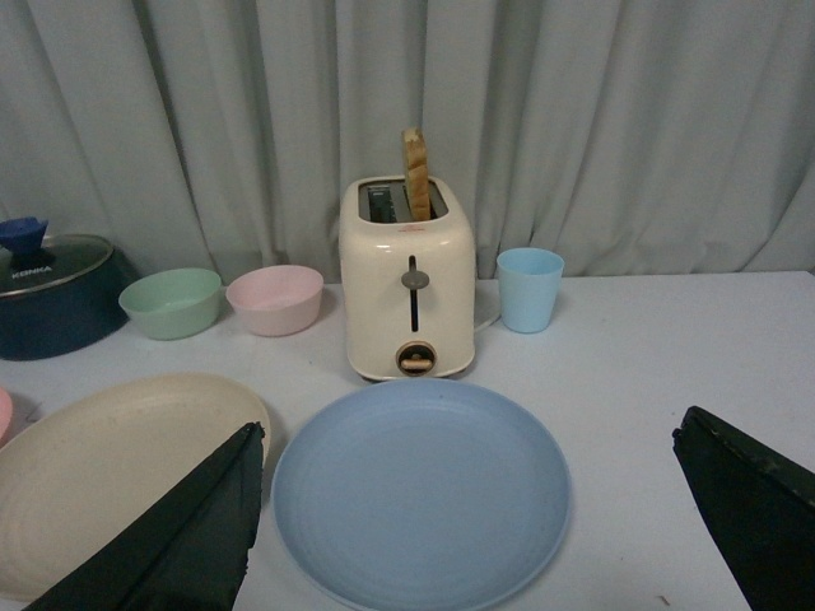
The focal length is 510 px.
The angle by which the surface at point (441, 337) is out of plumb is 6°.
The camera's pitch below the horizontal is 30°.
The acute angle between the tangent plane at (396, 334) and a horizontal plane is 85°.
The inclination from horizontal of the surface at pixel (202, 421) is 5°.
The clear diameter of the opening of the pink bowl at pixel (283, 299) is 103 mm.
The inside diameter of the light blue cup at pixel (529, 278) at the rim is 65 mm.
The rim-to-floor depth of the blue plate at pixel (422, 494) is 20 mm.
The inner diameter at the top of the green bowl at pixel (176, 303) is 105 mm.
